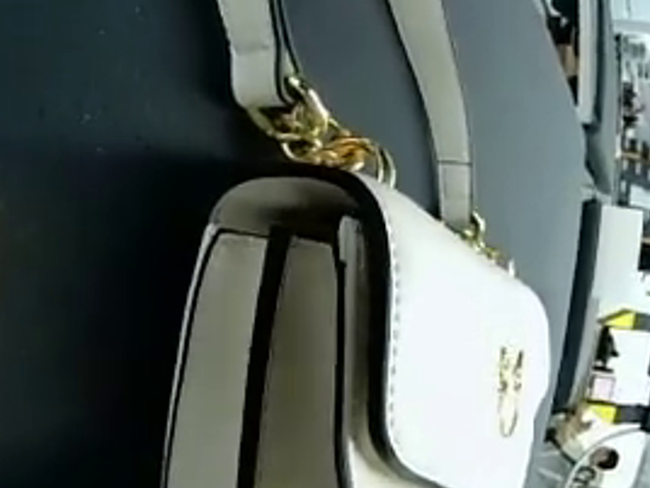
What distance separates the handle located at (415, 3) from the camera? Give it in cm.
About 18.9 cm.
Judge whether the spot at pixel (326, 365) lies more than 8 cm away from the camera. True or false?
True.
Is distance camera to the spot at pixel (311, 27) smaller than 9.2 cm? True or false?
False.
